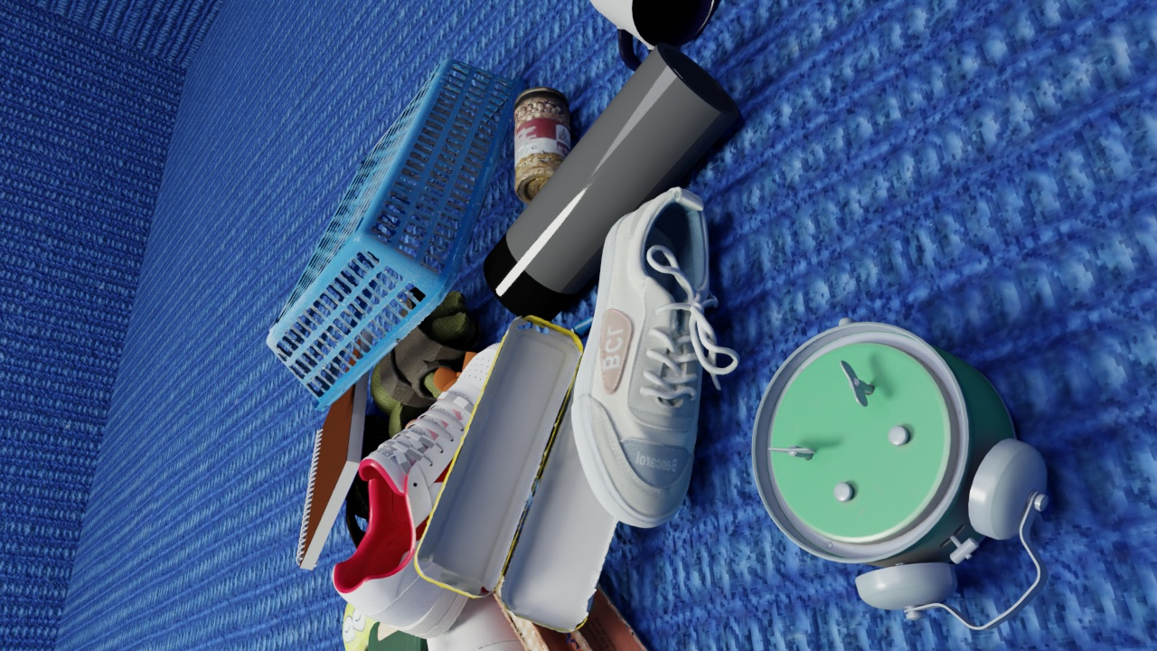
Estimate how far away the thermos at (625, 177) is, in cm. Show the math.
Opposite edges: (706, 71), (512, 313)
True size parallel to the image plane: about 25.6 cm
Size in pixels = sqrt((706 - 512)^2 + (313 - 71)^2) = 310 px
Focal length: about 830 px
Depth = focal length * true size / size in pixels = 830 * 25.6 / 310 = 68.5 cm
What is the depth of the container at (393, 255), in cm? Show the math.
Opposite edges: (499, 77), (317, 408)
True size parallel to the image plane: about 39.5 cm
Size in pixels = sqrt((499 - 317)^2 + (408 - 77)^2) = 378 px
Depth = focal length * true size / size in pixels = 830 * 39.5 / 378 = 86.7 cm
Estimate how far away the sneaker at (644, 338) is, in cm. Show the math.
Opposite edges: (693, 192), (622, 522)
True size parallel to the image plane: about 23.2 cm
Size in pixels = sqrt((693 - 622)^2 + (522 - 192)^2) = 338 px
Depth = focal length * true size / size in pixels = 830 * 23.2 / 338 = 57.0 cm
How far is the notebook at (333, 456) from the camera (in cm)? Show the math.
Opposite edges: (347, 389), (315, 566)
True size parallel to the image plane: about 19.6 cm
Size in pixels = sqrt((347 - 315)^2 + (566 - 389)^2) = 180 px
Depth = focal length * true size / size in pixels = 830 * 19.6 / 180 = 90.4 cm
